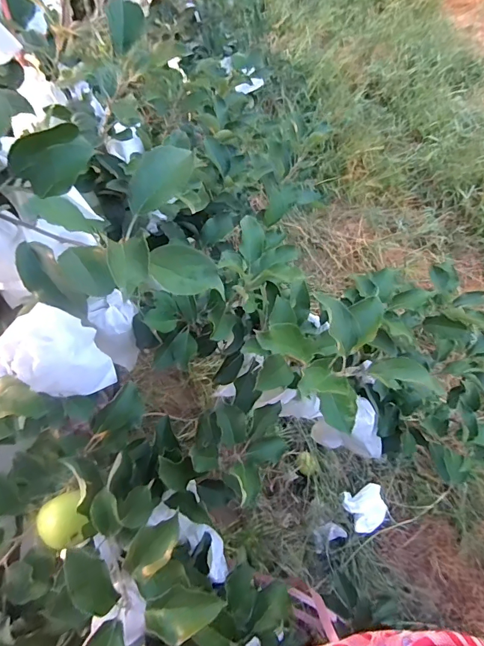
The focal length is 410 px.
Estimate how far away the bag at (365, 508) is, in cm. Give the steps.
Edge pixels: (360, 489), (375, 531)
Real size ≈ 13.2 cm
Apparent size = √((375 − 360)² + (531 − 489)²) = 45 px
Depth = focal length × real size ÷ apparent size = 410 × 13.2 ÷ 45 = 120.3 cm
